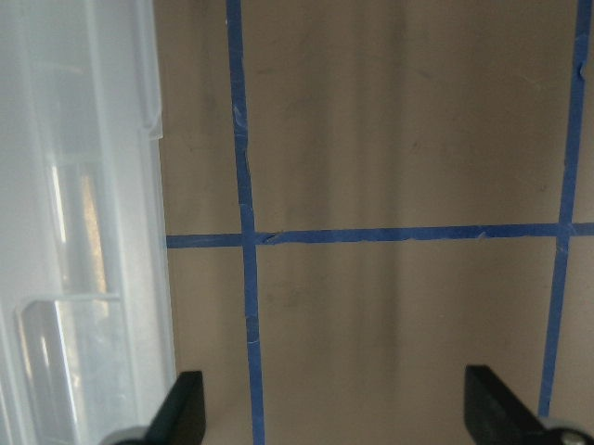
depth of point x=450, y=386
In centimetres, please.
Around 35 centimetres.
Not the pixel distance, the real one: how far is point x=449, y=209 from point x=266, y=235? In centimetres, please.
~14 centimetres
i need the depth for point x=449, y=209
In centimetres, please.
Its depth is about 32 centimetres.
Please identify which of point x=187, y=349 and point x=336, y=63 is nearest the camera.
That's point x=336, y=63.
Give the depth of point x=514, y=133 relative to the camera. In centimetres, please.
About 31 centimetres.
